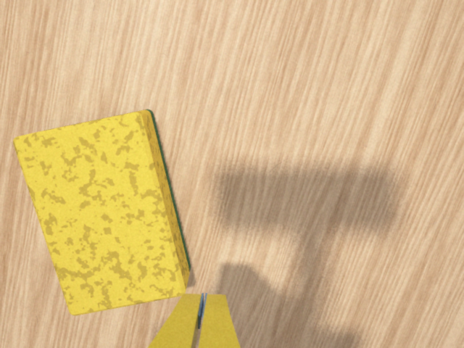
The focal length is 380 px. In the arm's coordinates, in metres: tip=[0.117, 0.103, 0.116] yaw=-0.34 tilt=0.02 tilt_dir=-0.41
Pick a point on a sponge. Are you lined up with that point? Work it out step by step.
Sponge: pixel (106, 211)
Going straight down, the gripper lands at: (214, 217)
Offset right in the picture ≈ -0.054 m
Offset up in the picture ≈ 0.014 m
Picture right, in the arm's axes = (cos(yaw), sin(yaw)) = (cos(-0.34), sin(-0.34)) = (0.943, -0.333)
Picture up, in the arm's axes = (-sin(yaw), cos(yaw)) = (0.333, 0.943)
Move = offset right × picture right + offset up × picture up = -0.054 × (0.943, -0.333) + 0.014 × (0.333, 0.943) = (-0.046, 0.031) m
Target = tip + move = (0.117, 0.103) + (-0.046, 0.031) = (0.071, 0.134) m
Length of the move = √((-0.046)² + 0.031²) = 0.055 m
Lined up (within 0.02 m)? 0.055 ≥ 0.02, so no
